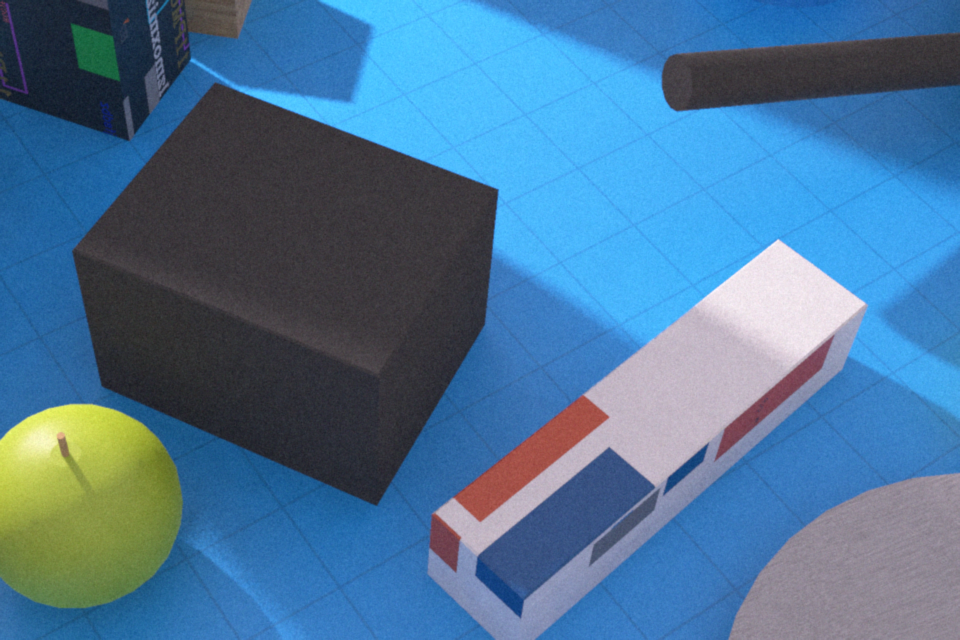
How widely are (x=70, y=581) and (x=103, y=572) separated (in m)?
0.010

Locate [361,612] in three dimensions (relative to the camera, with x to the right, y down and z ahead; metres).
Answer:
(-0.040, 0.098, 0.523)

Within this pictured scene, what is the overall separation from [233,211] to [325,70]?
17.4 cm

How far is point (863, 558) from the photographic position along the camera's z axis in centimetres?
53.1

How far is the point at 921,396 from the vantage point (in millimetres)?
594

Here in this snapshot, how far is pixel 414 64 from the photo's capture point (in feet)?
2.265

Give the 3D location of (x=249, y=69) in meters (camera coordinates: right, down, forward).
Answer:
(-0.100, -0.109, 0.682)

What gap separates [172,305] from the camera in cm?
51.1

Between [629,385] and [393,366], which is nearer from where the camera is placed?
[393,366]

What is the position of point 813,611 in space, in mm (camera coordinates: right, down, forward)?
(110, 96, 518)

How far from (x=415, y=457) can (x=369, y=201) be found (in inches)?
3.75

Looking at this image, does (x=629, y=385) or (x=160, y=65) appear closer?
(x=629, y=385)

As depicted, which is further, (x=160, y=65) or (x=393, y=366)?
(x=160, y=65)

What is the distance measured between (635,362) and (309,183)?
12.8cm

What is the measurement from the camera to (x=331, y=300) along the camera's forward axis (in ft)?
1.660

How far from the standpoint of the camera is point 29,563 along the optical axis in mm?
479

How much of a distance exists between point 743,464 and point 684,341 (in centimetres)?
5.4

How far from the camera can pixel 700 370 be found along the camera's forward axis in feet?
1.785

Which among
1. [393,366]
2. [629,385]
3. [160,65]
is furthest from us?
[160,65]

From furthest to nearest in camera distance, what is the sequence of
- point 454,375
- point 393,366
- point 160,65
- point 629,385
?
1. point 160,65
2. point 454,375
3. point 629,385
4. point 393,366

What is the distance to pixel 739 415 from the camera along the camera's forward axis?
534mm

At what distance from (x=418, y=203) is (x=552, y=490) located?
0.108 metres

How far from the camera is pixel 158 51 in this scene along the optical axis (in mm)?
649
